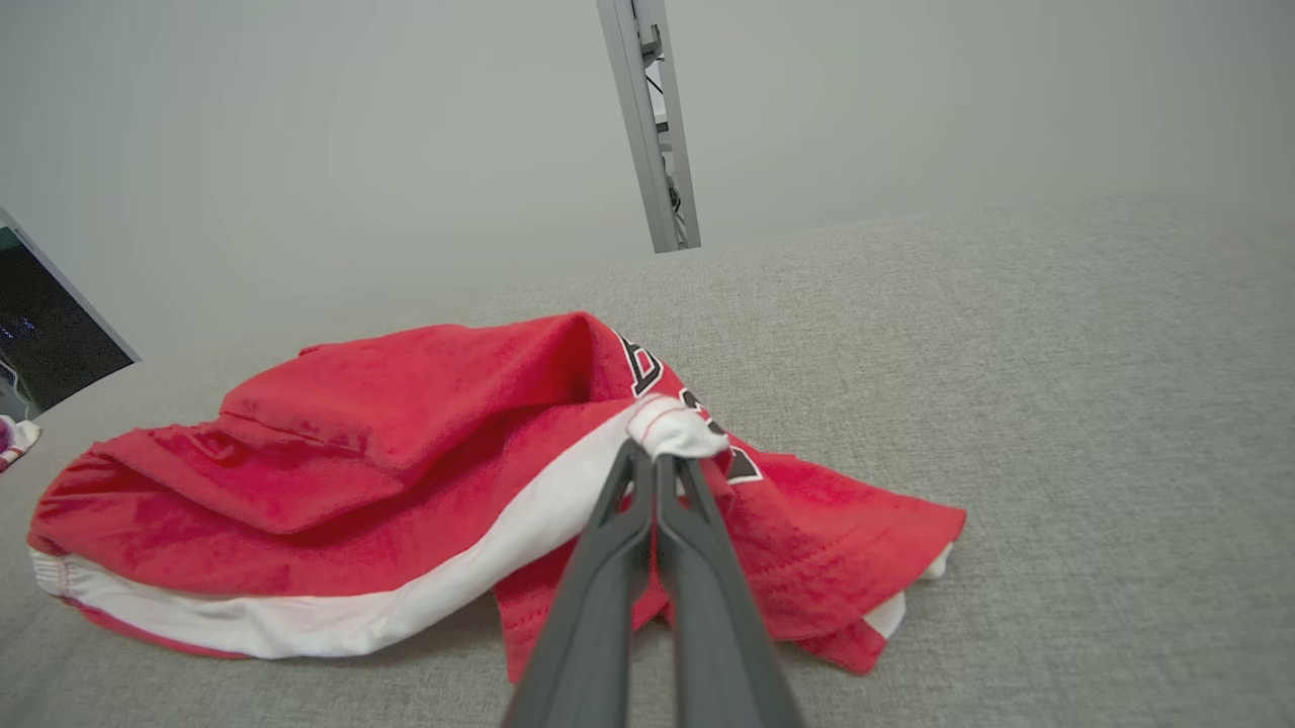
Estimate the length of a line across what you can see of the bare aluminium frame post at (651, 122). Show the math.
Actual span ≈ 6.7 cm
Endpoints: (626, 127), (681, 118)
Span in the image = sqrt((681 - 626)^2 + (127 - 118)^2) = 56 px
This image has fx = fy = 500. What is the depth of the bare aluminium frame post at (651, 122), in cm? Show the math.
Depth = focal length * actual span / span in the image = 500 * 6.7 / 56 = 59.8 cm
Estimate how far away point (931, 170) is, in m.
0.598
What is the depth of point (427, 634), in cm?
16.3
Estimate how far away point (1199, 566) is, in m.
0.131
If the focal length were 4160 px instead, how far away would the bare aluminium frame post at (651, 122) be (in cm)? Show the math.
Depth = focal length * actual span / span in the image = 4160 * 6.7 / 56 = 497.7 cm
